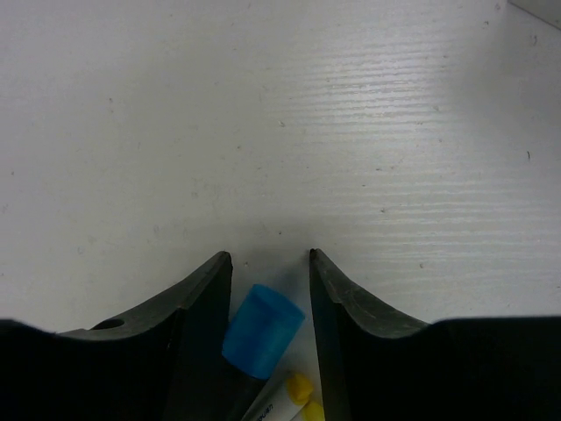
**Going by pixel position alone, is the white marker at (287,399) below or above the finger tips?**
Below

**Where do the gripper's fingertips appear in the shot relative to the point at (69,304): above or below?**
Above

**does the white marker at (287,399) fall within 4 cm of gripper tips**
No

